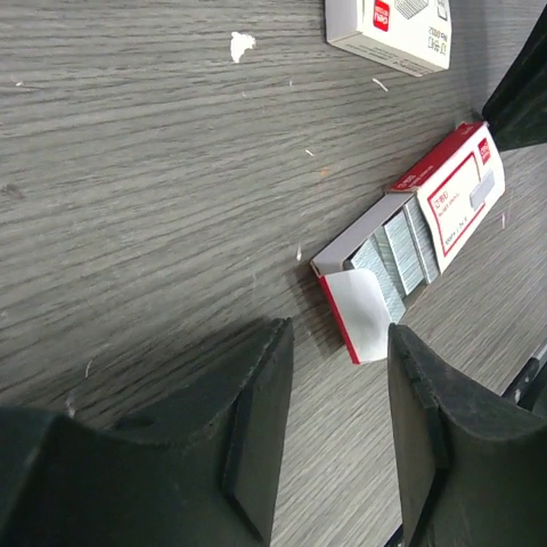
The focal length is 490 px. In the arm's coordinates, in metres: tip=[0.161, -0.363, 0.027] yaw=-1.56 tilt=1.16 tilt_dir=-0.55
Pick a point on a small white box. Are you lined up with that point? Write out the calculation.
Small white box: at (393, 31)
Going straight down, the gripper lands at: (302, 332)
Offset right in the picture ≈ 0.021 m
Offset up in the picture ≈ 0.099 m
Picture right, in the arm's axes = (cos(yaw), sin(yaw)) = (cos(-1.56), sin(-1.56)) = (0.011, -1.000)
Picture up, in the arm's axes = (-sin(yaw), cos(yaw)) = (1.000, 0.011)
Move = offset right × picture right + offset up × picture up = 0.021 × (0.011, -1.000) + 0.099 × (1.000, 0.011) = (0.099, -0.020) m
Target = tip + move = (0.161, -0.363) + (0.099, -0.020) = (0.260, -0.383) m
Length of the move = √(0.099² + (-0.020)²) = 0.101 m
Lined up (within 0.02 m)? 0.101 ≥ 0.02, so no
